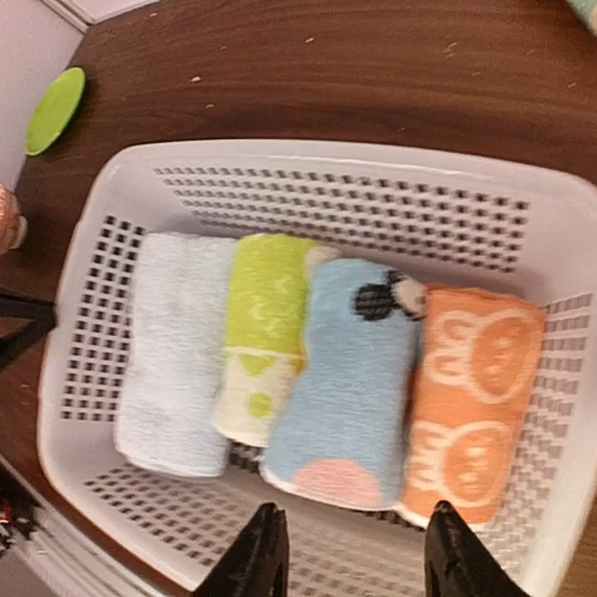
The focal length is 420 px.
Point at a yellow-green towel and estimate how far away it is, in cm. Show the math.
Position in the image: (274, 264)
Opposite edges: (228, 436), (291, 237)
Size in the image = sqrt((291 - 228)^2 + (436 - 237)^2) = 209 px
Real size: about 13.1 cm
Depth = focal length * real size / size in the image = 420 * 13.1 / 209 = 26.3 cm
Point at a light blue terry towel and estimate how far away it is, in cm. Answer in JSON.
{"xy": [335, 453], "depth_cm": 21.0}
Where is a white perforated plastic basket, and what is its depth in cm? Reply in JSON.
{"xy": [531, 233], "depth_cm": 21.0}
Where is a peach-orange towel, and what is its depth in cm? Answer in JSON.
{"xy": [484, 336], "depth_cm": 20.3}
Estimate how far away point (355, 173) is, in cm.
21.4
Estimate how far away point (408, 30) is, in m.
0.335
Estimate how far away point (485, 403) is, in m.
0.201
